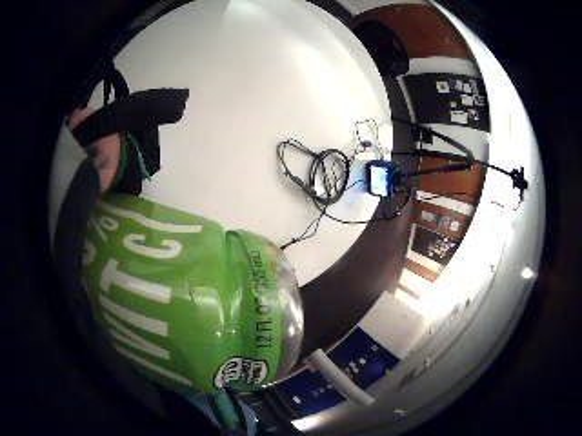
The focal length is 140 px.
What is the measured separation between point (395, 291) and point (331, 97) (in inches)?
152.87

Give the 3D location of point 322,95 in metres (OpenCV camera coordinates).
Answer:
(0.079, -0.330, 0.315)

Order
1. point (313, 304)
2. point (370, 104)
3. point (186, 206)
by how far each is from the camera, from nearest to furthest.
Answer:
1. point (186, 206)
2. point (370, 104)
3. point (313, 304)

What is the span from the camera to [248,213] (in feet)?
0.985

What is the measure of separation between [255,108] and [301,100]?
0.410ft

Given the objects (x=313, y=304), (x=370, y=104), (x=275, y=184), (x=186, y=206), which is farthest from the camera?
(x=313, y=304)

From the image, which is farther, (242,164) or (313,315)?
(313,315)

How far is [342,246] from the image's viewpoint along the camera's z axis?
517 millimetres

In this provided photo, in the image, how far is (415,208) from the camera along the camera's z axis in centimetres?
214.0

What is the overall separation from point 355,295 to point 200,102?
2101 millimetres

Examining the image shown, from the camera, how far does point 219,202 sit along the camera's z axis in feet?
0.853

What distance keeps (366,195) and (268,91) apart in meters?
0.495

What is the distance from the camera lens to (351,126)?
40.2 centimetres

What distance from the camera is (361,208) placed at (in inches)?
20.67

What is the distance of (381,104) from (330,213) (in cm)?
57.5

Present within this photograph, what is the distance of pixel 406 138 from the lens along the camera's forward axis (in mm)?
1369

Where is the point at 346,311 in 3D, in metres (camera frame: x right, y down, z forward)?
(0.702, 1.402, 1.539)

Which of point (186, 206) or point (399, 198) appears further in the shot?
point (399, 198)

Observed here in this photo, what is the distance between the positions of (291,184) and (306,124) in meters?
0.163

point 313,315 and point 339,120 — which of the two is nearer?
point 339,120

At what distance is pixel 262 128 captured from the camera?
0.875 ft

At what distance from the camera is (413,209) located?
217.6 cm

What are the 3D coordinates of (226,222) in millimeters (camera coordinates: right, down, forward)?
(-149, 27, 277)
